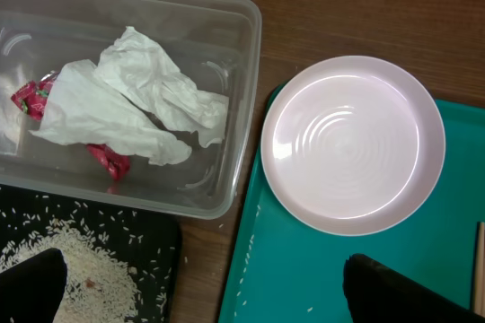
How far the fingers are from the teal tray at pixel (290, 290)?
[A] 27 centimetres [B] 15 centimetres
A
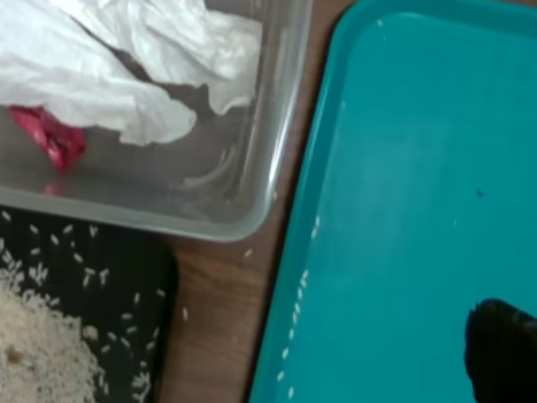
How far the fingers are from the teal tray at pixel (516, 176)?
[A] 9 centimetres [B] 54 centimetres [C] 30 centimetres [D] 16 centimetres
C
